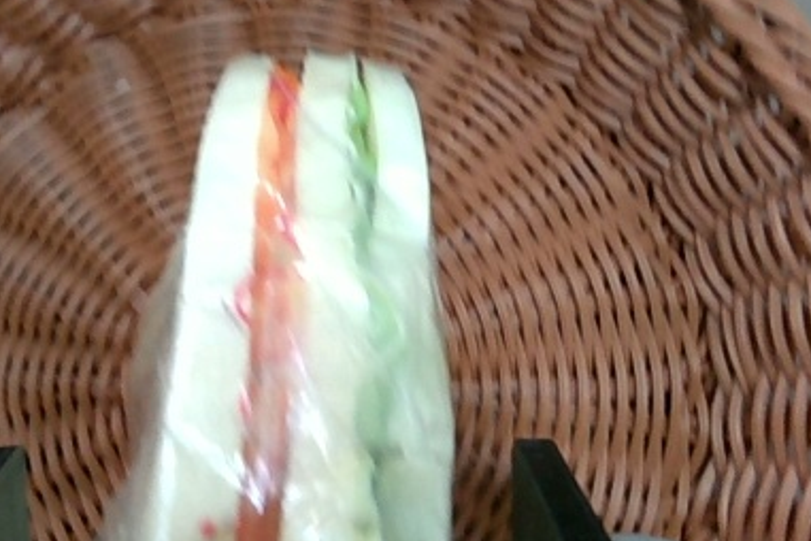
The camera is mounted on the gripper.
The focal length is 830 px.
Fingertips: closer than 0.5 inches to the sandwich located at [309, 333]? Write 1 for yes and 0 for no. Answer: 0
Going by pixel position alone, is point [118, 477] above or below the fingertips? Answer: below
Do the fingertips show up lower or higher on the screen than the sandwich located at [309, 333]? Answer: lower
